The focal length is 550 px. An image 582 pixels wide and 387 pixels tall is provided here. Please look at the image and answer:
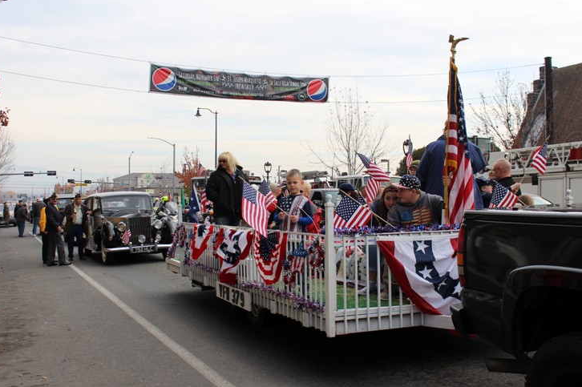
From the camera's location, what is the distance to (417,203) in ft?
20.2

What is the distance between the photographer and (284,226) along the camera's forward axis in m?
6.87

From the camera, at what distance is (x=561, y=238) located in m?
3.00

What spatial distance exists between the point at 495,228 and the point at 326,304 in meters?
1.75

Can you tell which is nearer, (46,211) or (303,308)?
(303,308)

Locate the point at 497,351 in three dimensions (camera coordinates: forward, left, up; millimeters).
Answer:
(5763, -2175, -1664)

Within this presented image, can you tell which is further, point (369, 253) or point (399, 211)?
point (399, 211)

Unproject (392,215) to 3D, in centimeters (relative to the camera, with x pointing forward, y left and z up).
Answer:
(619, -115, -25)

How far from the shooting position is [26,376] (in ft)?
18.2

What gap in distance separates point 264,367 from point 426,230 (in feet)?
7.01

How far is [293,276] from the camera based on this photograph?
17.7 ft

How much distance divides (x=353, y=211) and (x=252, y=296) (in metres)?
1.59

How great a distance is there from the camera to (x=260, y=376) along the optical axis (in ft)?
17.3

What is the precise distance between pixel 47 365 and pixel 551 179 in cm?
1726

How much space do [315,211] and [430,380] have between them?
2.59 metres

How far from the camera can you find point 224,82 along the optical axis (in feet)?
77.1

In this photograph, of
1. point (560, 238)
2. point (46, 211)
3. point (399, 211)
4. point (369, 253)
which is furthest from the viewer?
point (46, 211)

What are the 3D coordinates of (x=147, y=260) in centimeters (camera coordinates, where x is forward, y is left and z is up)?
(1584, 418, -196)

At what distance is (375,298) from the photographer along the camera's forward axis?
5.06m

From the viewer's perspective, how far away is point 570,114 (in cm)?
3183

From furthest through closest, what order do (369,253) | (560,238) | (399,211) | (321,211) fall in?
1. (321,211)
2. (399,211)
3. (369,253)
4. (560,238)

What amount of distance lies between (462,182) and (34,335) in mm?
5847

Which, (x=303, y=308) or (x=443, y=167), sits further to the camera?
(x=443, y=167)
